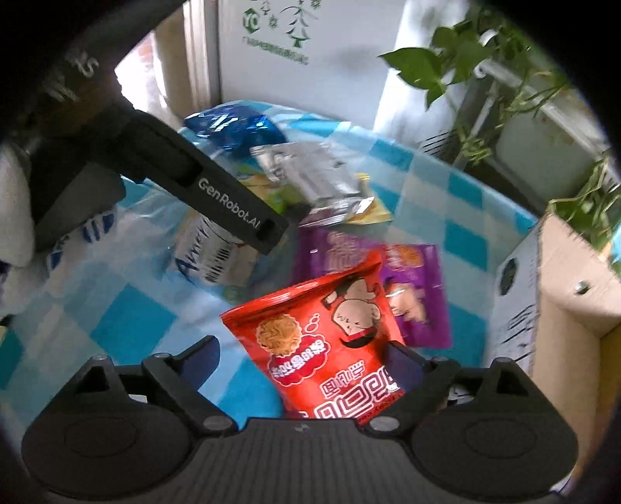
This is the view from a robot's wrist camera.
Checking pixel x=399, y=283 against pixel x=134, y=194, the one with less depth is pixel x=399, y=283.
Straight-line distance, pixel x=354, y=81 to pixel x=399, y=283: 0.302 m.
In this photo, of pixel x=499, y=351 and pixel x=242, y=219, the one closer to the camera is pixel x=242, y=219.
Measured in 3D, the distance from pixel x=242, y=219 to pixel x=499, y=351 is 0.193 m.
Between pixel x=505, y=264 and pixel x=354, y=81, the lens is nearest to pixel x=505, y=264.
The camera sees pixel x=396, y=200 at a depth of 0.286 m.
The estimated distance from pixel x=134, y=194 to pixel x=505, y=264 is 0.371 m.
